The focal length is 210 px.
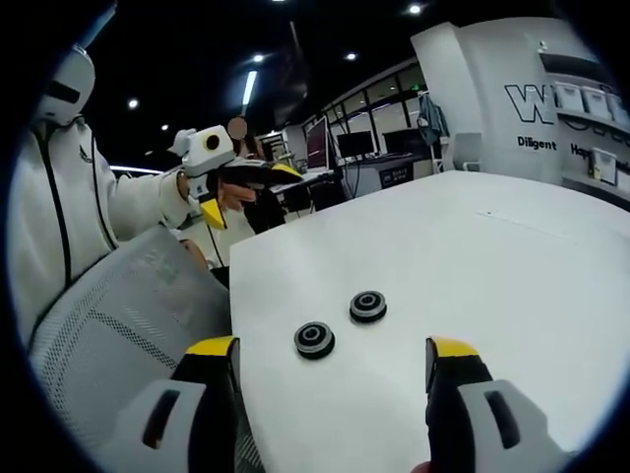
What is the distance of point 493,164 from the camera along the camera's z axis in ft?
4.903

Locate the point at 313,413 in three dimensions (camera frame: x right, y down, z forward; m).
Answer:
(-0.009, 0.151, 0.138)

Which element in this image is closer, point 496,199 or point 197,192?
point 197,192

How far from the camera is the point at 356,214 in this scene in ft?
1.975

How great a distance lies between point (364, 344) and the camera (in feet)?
0.659

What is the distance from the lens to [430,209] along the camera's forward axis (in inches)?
19.94

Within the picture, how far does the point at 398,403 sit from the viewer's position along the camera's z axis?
0.128m

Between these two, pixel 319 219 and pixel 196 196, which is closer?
pixel 196 196

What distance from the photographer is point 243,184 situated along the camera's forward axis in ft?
0.985

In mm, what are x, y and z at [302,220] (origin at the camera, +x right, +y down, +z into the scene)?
(-69, -72, 678)

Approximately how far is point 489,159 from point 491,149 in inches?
4.56

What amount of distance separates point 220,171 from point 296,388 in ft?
1.002

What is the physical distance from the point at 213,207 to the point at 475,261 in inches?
15.34

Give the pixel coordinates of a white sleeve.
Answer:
[117, 212]

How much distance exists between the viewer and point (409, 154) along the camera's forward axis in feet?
7.203

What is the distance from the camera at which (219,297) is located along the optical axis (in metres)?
0.341

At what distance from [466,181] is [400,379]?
83.4cm

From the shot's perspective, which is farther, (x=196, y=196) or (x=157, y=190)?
(x=157, y=190)
